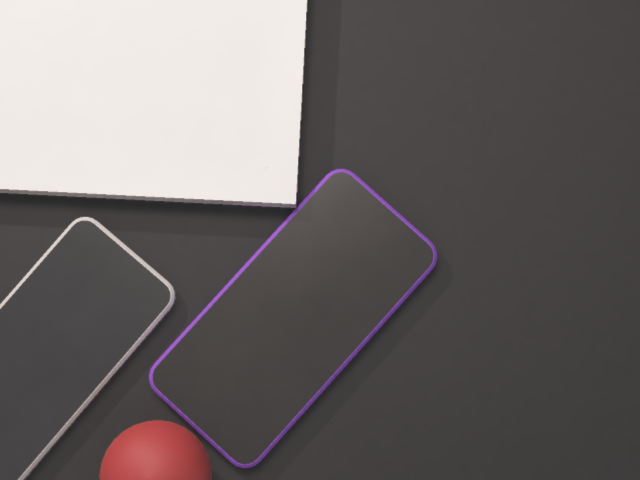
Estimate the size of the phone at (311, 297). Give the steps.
Real size: about 15.8 cm
Opposite edges: (193, 427), (393, 209)
Apparent size = sqrt((393 - 193)^2 + (427 - 209)^2) = 296 px
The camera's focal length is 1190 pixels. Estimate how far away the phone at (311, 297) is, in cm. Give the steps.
Depth = focal length * real size / apparent size = 1190 * 15.8 / 296 = 63.5 cm
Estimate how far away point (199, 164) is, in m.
0.651
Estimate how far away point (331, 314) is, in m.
0.636
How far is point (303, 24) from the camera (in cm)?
64.7
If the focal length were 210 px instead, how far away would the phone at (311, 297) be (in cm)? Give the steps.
Depth = focal length * real size / apparent size = 210 * 15.8 / 296 = 11.2 cm
